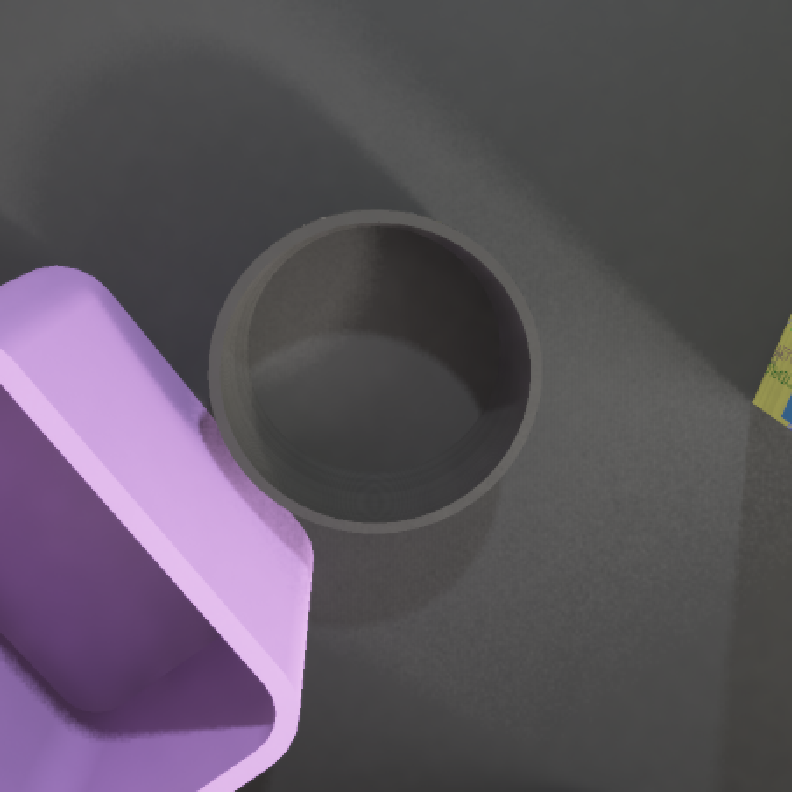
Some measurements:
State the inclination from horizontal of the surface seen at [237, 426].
Approx. 84°.
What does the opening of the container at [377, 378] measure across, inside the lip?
Approx. 7.1 cm.
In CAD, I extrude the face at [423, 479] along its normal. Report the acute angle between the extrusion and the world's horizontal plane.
Approx. 10°.
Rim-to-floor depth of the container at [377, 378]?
Approx. 2.7 cm.
